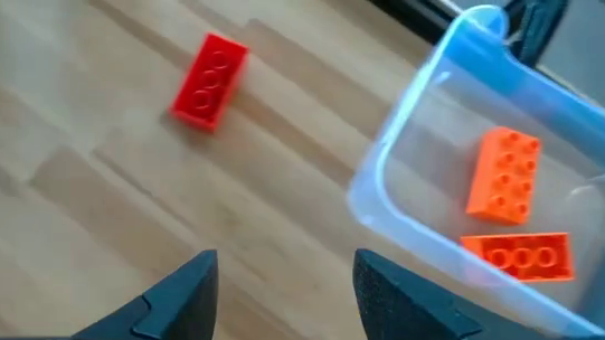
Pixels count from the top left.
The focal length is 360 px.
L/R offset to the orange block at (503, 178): right by 163 mm
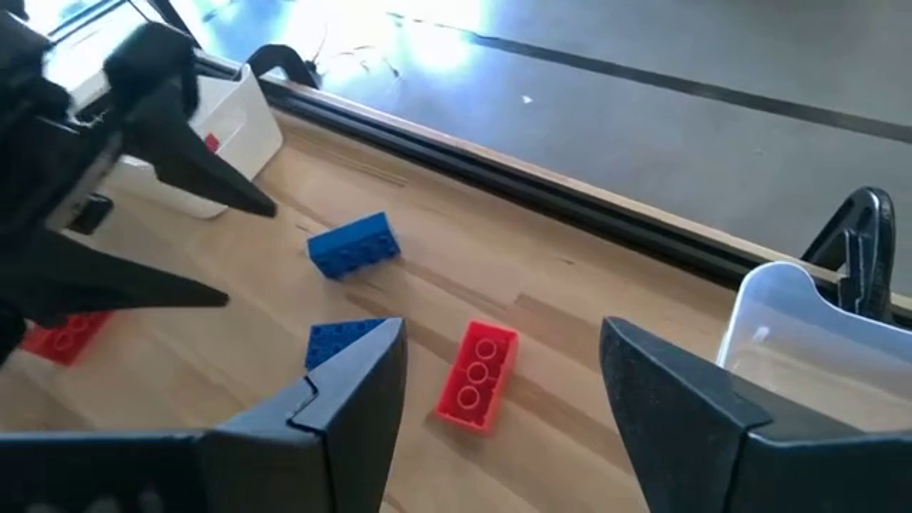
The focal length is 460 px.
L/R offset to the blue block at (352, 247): left by 98 mm
